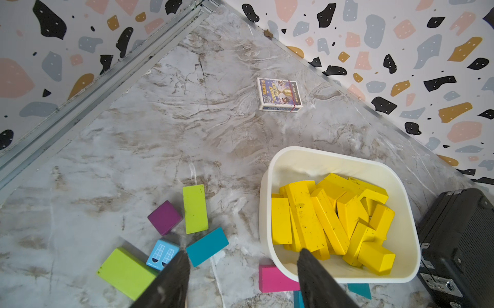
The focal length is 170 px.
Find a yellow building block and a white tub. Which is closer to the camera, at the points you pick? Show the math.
Yellow building block: pixel (376, 258), depth ~ 23.4 cm
White tub: pixel (297, 164), depth ~ 28.7 cm
Compare the depths: 23.4 < 28.7
Closer: yellow building block
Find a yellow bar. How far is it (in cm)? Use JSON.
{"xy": [280, 208], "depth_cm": 24.9}
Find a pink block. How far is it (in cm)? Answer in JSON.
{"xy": [273, 281], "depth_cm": 23.5}
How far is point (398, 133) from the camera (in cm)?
42.0
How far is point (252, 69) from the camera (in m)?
0.354
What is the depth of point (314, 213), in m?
0.243
